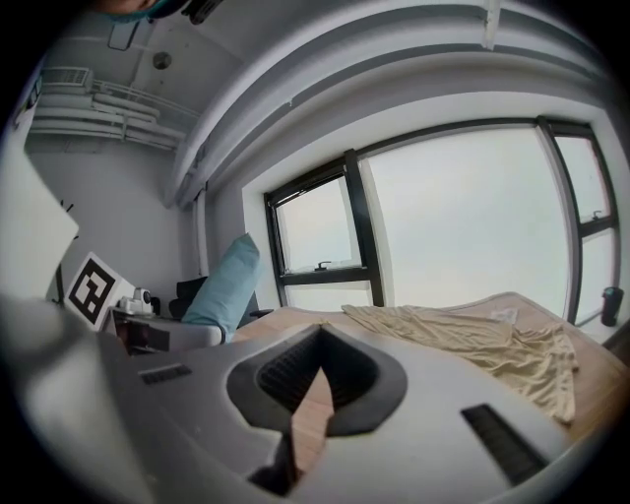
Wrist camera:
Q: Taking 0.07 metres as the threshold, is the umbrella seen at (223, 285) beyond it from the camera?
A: Yes
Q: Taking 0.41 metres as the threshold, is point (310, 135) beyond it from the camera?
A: Yes
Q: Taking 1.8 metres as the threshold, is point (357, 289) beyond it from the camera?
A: No
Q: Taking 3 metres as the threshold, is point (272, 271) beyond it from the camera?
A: No
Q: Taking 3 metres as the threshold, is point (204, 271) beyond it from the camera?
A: No
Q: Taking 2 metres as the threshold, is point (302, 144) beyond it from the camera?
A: No
